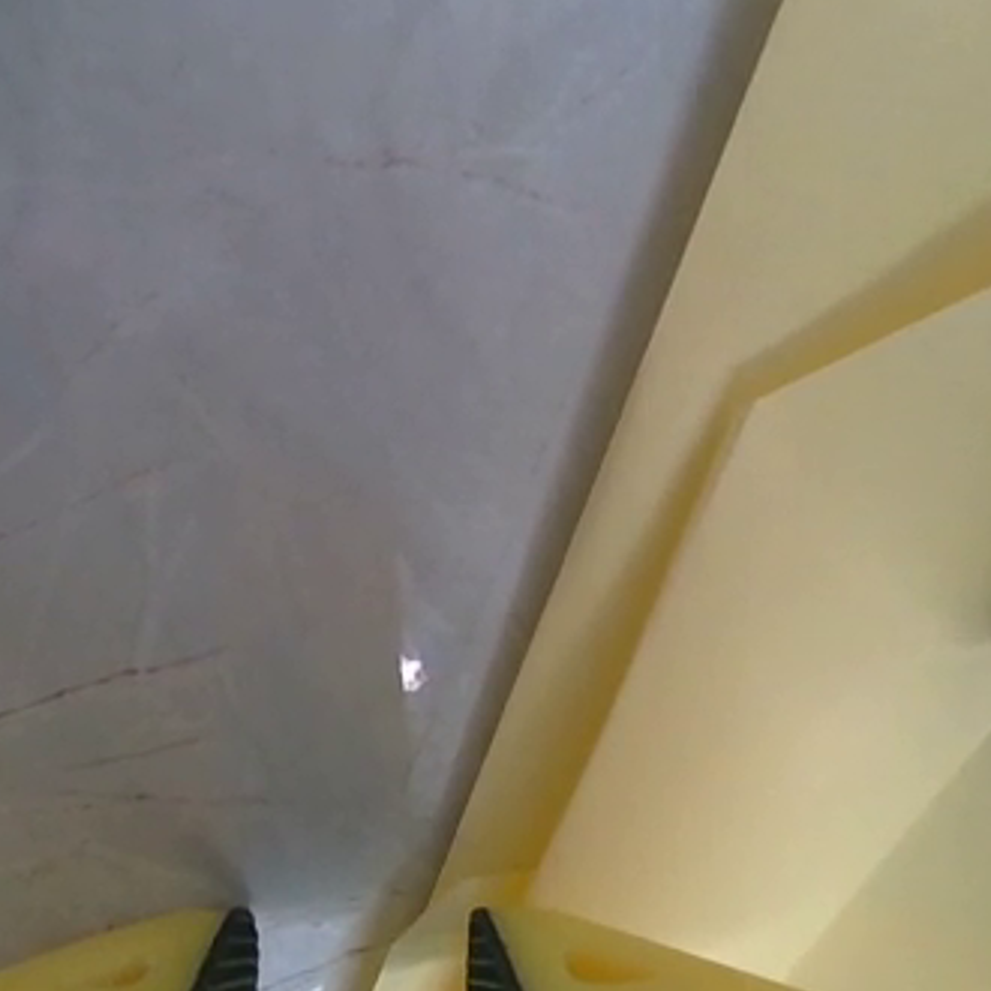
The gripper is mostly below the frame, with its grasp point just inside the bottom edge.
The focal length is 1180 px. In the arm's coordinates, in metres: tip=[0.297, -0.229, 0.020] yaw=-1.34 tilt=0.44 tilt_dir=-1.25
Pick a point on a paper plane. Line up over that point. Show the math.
Paper plane: at (845, 548)
Spot straight below the gripper: (331, 933)
Error right in the picture: about 0.043 m
Error up in the picture: about 0.029 m
Picture right, in the arm's axes = (cos(yaw), sin(yaw)) = (cos(-1.34), sin(-1.34)) = (0.229, -0.973)
Picture up, in the arm's axes = (-sin(yaw), cos(yaw)) = (0.973, 0.229)
Move = error right * picture right + error up * picture up = 0.043 * (0.229, -0.973) + 0.029 * (0.973, 0.229) = (0.038, -0.035) m
Target = tip + move = (0.297, -0.229) + (0.038, -0.035) = (0.335, -0.264) m
Length of the move = sqrt(0.038^2 + (-0.035)^2) = 0.052 m
Lined up before moving (within 0.02 m)? 0.052 >= 0.02, so no
